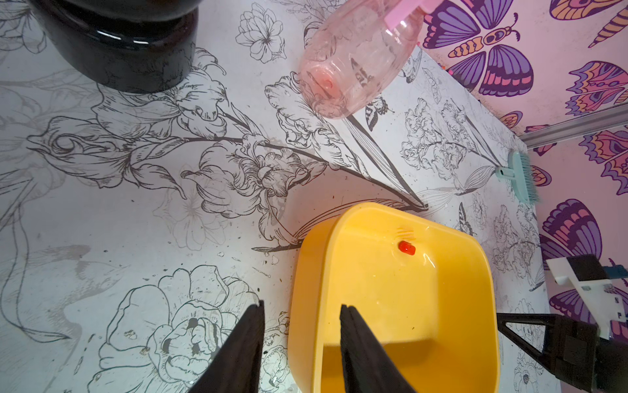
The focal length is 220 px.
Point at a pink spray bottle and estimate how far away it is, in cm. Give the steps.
Location: (358, 51)
Opposite edges: (328, 17), (399, 70)
Apparent size = √((399 − 328)² + (70 − 17)²) = 89 px
Real size ≈ 7.8 cm
Distance from the camera = focal length × real size / apparent size = 220 × 7.8 / 89 = 19.3 cm
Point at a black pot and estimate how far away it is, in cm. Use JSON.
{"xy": [136, 58], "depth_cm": 13.9}
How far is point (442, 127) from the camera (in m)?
0.387
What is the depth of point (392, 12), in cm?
13.8
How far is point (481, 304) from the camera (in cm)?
25.4
